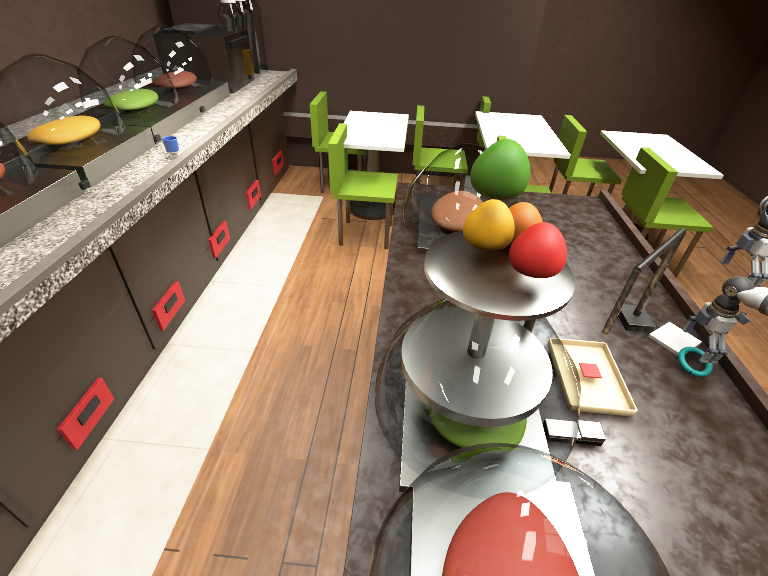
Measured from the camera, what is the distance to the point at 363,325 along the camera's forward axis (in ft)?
8.43

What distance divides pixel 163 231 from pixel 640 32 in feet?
16.03

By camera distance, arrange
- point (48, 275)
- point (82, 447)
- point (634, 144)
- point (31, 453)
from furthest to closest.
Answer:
point (634, 144)
point (82, 447)
point (31, 453)
point (48, 275)

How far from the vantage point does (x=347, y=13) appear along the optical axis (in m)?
3.60

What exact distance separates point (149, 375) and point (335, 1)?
3.32 metres

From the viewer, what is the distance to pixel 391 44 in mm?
3720

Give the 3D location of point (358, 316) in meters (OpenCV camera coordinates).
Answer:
(-0.161, 0.180, 2.632)

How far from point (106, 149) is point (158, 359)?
3.602 feet

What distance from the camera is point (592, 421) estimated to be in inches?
42.59

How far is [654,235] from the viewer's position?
141.68 inches

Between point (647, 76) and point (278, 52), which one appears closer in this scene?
point (278, 52)

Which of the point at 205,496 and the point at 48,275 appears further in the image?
the point at 205,496

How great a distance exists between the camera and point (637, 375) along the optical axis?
1256 millimetres

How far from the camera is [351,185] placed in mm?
3102

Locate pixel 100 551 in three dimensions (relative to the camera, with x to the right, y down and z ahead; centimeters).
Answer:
(-105.5, 98.1, 154.7)

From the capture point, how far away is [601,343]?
1321 millimetres

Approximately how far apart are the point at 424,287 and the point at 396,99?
3042 mm

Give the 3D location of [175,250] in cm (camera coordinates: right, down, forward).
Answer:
(-119.3, -21.5, 238.0)

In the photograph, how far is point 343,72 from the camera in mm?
3894

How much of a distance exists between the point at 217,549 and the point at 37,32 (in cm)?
321.5

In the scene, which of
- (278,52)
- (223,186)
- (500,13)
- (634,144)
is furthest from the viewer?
(278,52)

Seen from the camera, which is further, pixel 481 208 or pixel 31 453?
pixel 31 453

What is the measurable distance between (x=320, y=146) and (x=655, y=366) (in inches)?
125.58
